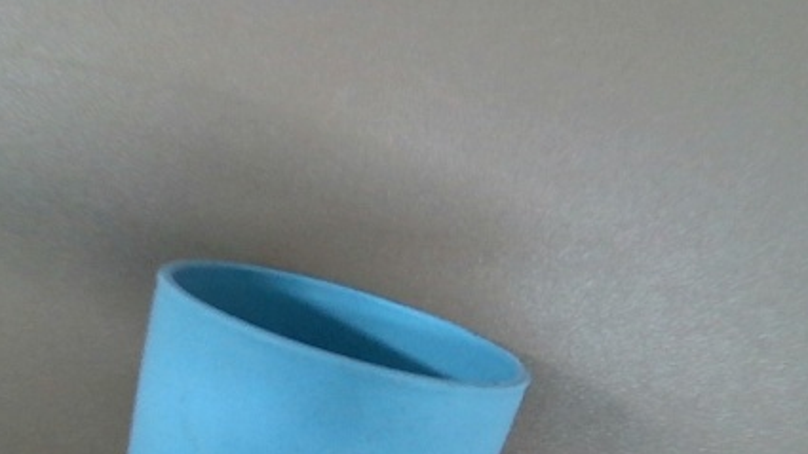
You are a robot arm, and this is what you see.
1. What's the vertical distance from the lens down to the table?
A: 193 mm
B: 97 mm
A: 193 mm
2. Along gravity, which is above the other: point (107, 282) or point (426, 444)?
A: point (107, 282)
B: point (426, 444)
B: point (426, 444)
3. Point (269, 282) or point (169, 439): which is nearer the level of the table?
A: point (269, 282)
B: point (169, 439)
A: point (269, 282)
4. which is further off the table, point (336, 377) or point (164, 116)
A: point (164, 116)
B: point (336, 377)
B: point (336, 377)
